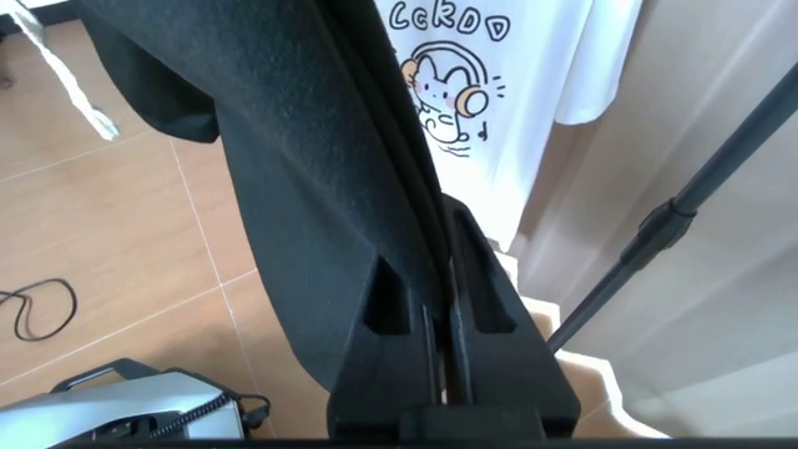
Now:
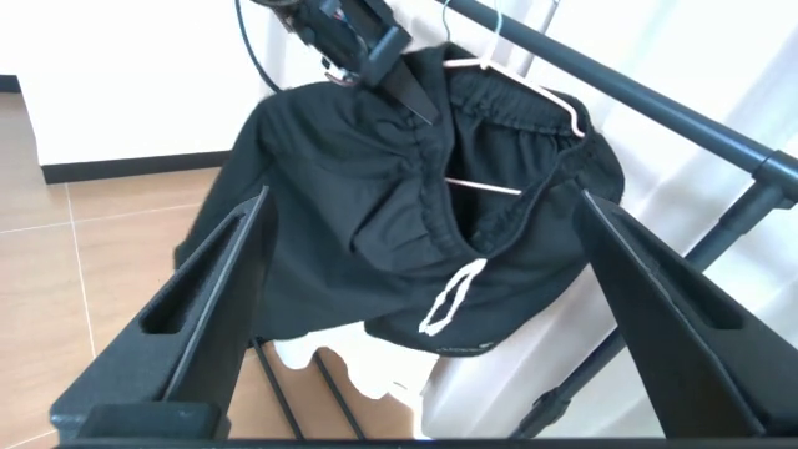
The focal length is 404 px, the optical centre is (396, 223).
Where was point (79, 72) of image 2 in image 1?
out of view
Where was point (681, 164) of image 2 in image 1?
out of view
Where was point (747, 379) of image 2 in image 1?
on the gripper
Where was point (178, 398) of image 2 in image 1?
on the gripper
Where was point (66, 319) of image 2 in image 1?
[177, 213]
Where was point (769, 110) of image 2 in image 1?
out of view
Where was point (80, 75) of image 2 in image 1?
out of view
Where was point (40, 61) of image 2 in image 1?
out of view
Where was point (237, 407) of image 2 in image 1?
hidden
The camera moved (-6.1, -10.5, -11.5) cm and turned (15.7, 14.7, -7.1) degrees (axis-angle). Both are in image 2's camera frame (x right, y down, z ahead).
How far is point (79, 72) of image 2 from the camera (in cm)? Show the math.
Same point in image 1: out of view, so can't triangulate
Estimated depth ≈ 143.9 cm
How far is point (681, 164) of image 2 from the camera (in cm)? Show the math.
Same point in image 1: out of view, so can't triangulate
Estimated depth ≈ 61.1 cm
